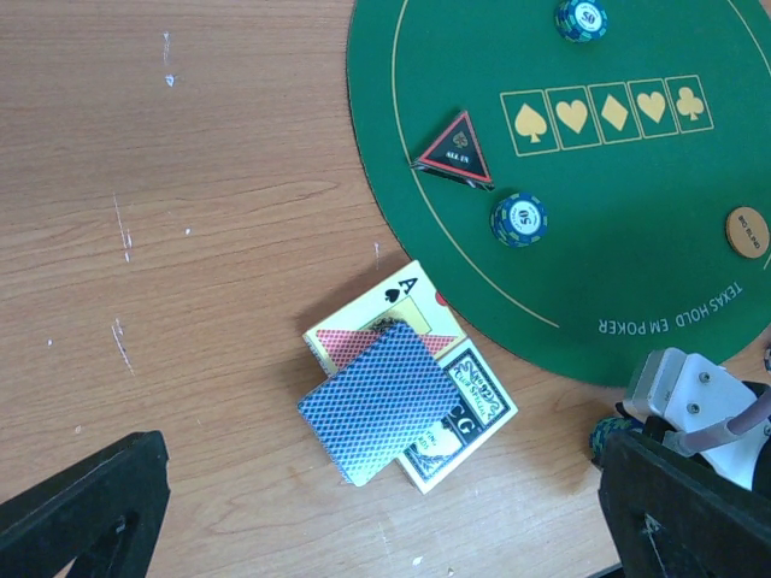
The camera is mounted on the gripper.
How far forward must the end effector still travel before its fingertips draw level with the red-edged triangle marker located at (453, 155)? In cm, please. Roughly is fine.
Around 30 centimetres forward.

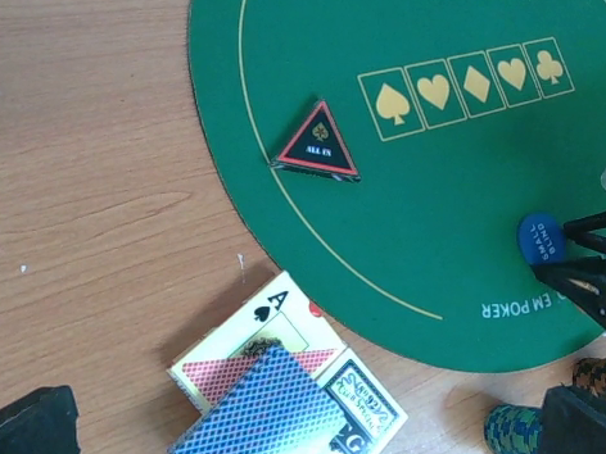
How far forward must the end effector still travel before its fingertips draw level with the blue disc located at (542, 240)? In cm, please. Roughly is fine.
Around 31 centimetres forward.

